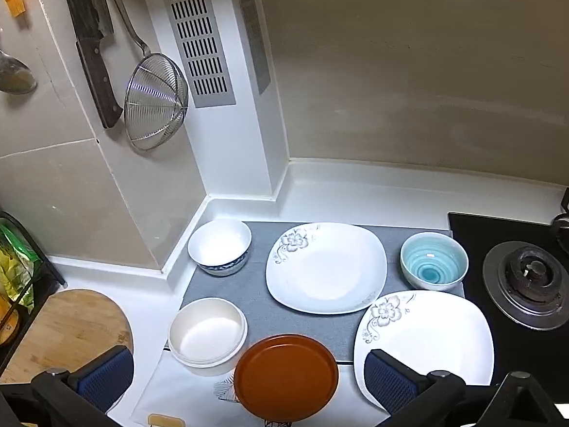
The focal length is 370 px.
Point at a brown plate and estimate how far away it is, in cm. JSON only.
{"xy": [286, 377], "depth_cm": 51.8}
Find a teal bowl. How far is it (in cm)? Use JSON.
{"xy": [435, 263], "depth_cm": 58.5}
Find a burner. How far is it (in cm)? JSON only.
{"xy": [526, 282], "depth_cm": 46.6}
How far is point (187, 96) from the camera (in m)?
0.569
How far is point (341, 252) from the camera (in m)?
0.659
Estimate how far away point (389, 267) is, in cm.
61.5
